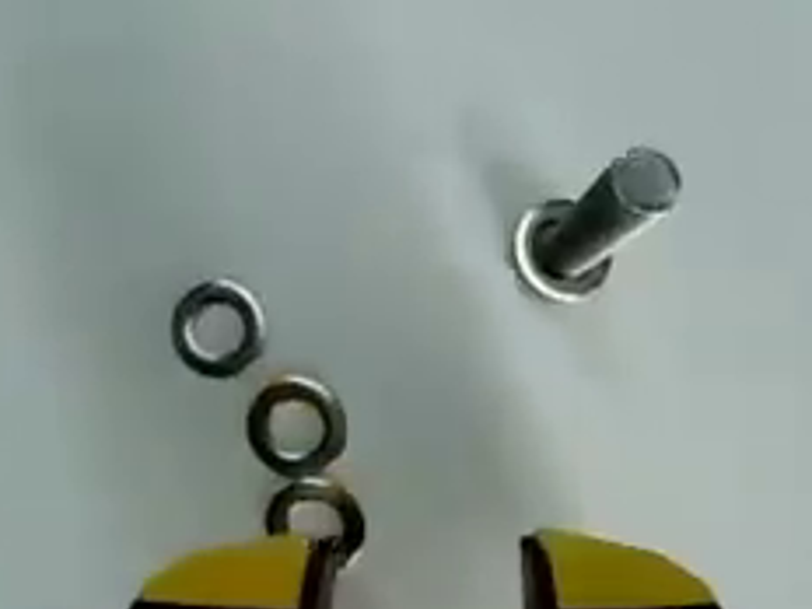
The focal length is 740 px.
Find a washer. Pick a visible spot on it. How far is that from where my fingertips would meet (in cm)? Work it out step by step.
Where the fingertips would meet: at (457, 512), depth ≈ 12.8 cm
Washer: at (218, 292), depth ≈ 14.4 cm
Forward = object depth - fingertip depth = 14.4 - 12.8 = 1.6 cm
Right of the fingertips ≈ -4.7 cm
Down from the fingertips ≈ -3.9 cm
Total distance = sqrt(forward^2 + right^2 + down^2) = sqrt(1.6^2 + (-4.7)^2 + (-3.9)^2) = 6.3 cm
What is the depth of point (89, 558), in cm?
13.3
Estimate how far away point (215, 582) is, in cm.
8.6
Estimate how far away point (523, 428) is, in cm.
13.7
